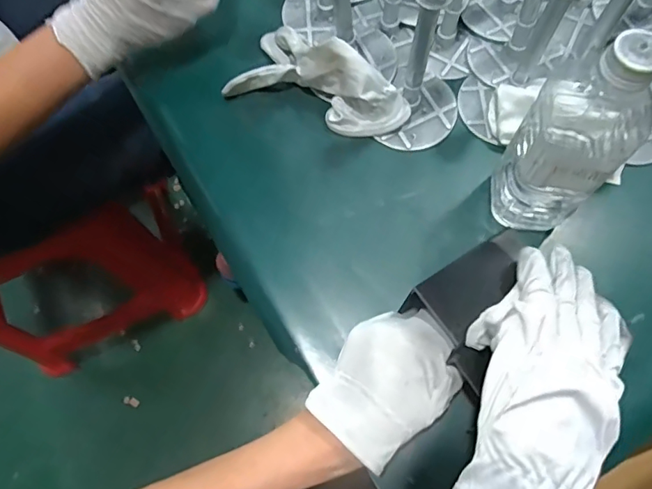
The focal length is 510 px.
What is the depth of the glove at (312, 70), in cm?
48.5
